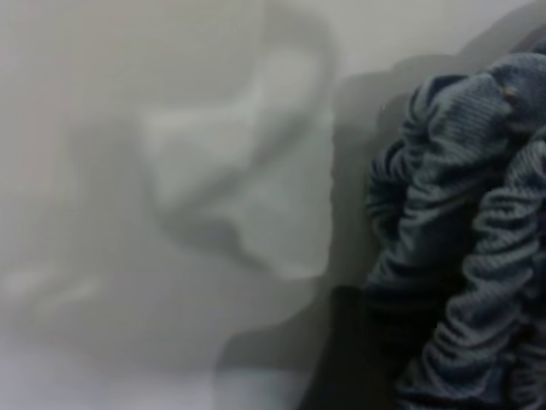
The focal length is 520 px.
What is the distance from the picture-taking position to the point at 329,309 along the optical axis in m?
0.128

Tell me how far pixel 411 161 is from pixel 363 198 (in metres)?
0.016

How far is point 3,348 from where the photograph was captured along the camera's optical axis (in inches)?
3.57

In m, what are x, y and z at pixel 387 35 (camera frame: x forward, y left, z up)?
(0.119, -0.025, 0.040)

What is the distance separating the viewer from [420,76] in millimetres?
127

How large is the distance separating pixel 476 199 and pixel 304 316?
4.7cm

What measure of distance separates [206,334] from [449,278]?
5.5 cm

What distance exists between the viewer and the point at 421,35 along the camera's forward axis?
0.406ft

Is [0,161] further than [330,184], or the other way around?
[330,184]

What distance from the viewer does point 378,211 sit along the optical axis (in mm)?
127

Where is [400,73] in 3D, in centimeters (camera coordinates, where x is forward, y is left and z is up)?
(12.3, -2.9, 3.2)

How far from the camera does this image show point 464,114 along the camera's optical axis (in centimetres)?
10.7

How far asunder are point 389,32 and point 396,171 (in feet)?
0.103

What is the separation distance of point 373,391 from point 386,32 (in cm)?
7.8

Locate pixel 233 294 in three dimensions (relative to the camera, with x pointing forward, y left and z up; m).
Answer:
(0.114, 0.010, -0.018)

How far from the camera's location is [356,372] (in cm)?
9.0

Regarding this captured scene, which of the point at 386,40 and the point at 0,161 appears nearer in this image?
the point at 0,161

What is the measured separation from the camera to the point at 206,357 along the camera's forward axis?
113 mm

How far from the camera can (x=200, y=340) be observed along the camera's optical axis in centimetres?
11.2
